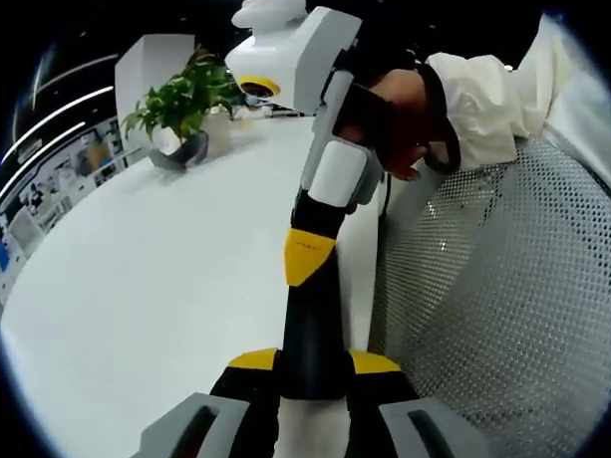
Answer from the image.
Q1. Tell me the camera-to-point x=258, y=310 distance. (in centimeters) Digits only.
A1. 15.1

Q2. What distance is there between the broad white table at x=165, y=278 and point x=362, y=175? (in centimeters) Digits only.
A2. 20.4

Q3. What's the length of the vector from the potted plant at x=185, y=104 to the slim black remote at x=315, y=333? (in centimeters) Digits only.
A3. 60.8

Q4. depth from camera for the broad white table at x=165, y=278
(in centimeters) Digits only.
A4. 17.8

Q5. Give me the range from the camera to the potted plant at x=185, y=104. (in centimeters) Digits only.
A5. 42.7

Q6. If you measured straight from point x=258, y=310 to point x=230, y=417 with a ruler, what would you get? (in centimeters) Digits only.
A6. 10.8

